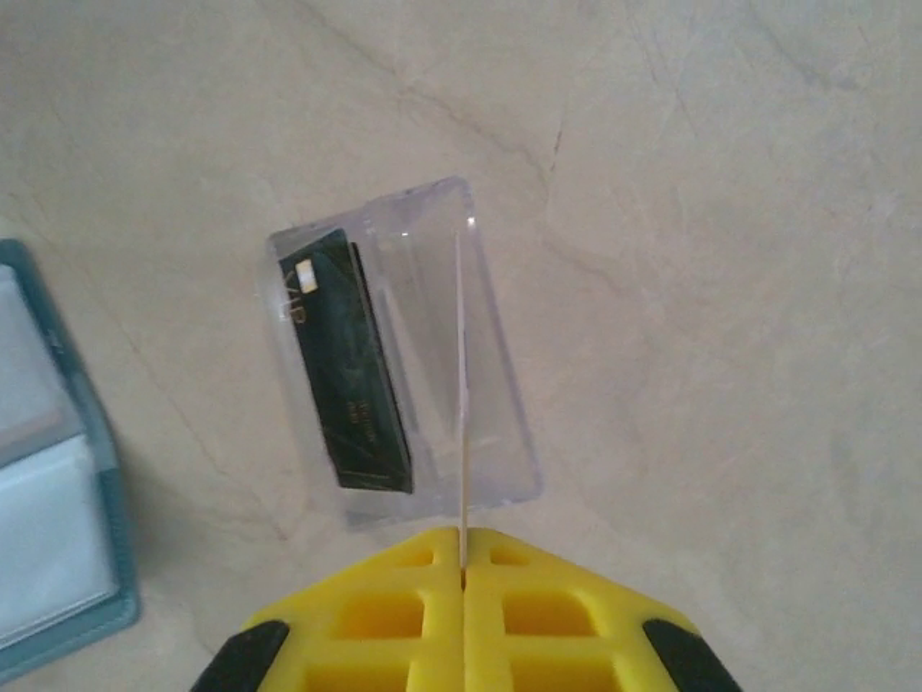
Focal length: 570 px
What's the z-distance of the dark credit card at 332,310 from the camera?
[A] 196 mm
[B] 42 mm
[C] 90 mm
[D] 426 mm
[A]
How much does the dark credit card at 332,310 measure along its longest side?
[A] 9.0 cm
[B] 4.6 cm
[A]
